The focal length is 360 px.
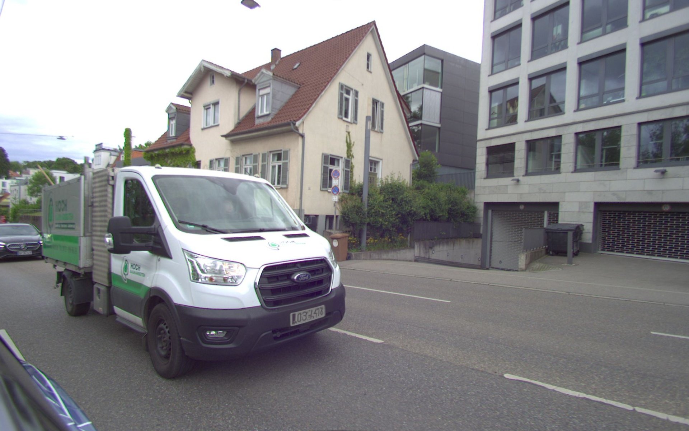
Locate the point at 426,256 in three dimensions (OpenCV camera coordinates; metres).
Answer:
(4.55, 2.14, 18.75)

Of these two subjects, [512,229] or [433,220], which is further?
[512,229]

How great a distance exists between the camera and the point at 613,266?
13789 millimetres

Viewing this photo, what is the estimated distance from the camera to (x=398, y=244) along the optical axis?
17.5m

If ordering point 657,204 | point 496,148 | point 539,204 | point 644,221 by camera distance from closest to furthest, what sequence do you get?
point 657,204 < point 539,204 < point 496,148 < point 644,221

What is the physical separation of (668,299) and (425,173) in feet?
64.3

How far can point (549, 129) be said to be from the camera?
1962 cm

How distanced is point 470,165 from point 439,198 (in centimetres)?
1790

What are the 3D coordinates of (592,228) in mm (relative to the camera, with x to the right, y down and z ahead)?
(12496, 689, 17653)

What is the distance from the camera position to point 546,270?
12619 mm

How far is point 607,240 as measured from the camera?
17599mm

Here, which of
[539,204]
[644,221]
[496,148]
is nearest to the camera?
[539,204]

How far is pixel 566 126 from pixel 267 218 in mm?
19134

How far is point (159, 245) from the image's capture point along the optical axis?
3842mm

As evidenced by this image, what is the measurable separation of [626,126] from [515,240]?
9625 millimetres

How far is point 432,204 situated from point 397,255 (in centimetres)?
448

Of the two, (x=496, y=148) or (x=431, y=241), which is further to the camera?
(x=496, y=148)

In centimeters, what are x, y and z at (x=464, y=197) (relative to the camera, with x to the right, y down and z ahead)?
(812, -109, 2328)

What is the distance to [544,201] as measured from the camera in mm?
19836

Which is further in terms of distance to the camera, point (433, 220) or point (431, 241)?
point (433, 220)

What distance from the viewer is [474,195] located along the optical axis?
23856 mm

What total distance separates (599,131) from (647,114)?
2023mm

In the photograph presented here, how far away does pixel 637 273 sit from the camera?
11922 mm
